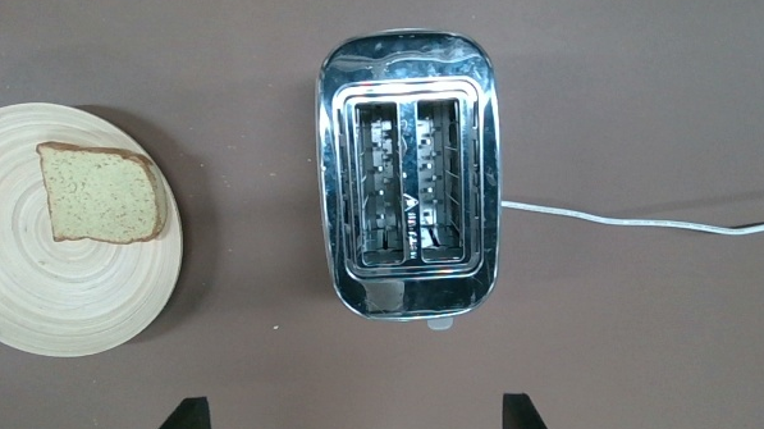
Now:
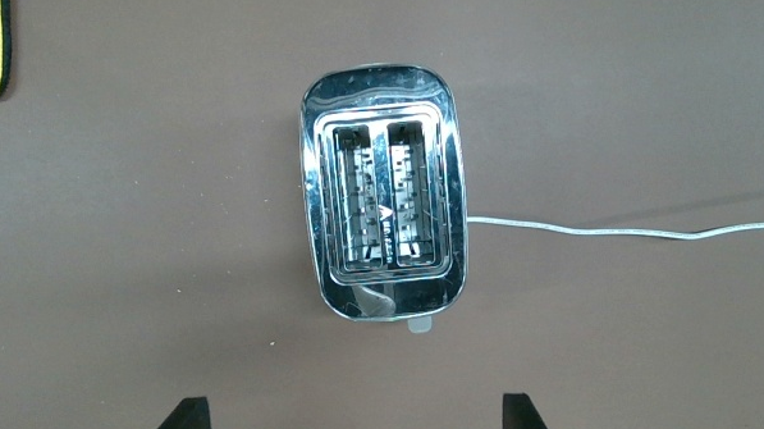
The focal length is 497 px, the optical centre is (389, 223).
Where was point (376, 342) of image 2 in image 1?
[387, 330]
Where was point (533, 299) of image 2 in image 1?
[556, 290]
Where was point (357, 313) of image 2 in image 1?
[374, 311]
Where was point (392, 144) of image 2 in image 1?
[419, 121]
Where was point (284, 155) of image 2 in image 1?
[294, 125]
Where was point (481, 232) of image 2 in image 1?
[507, 218]
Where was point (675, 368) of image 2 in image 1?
[700, 367]
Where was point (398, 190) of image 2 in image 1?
[421, 170]
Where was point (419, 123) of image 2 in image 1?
[453, 100]
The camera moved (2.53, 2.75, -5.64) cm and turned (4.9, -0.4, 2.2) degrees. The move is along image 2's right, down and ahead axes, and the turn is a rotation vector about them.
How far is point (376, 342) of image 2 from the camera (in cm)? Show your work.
In image 1: (387, 330)
Lens distortion: small
With the camera's turn undone = (387, 330) rotated by (-4.9, 0.4, -2.2) degrees = (395, 375)
Shift in y = 375 − 342 = 33 px
Pixels from centre = 375 − 223 = 152 px
Depth = (focal length × move down − pixels from centre × move ahead) / shift = (497 × 2.75 − 152 × (-5.64)) / 33 = (1366.75 − (-857.28)) / 33 = 2224.03 / 33 = 67.4 cm
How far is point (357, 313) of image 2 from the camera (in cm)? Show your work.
In image 1: (374, 311)
Lens distortion: small
With the camera's turn undone = (374, 311) rotated by (-4.9, 0.4, -2.2) degrees = (381, 356)
Shift in y = 356 − 313 = 43 px
Pixels from centre = 356 − 223 = 133 px
Depth = (focal length × move down − pixels from centre × move ahead) / shift = (497 × 2.75 − 133 × (-5.64)) / 43 = (1366.75 − (-750.12)) / 43 = 2116.87 / 43 = 49.2 cm
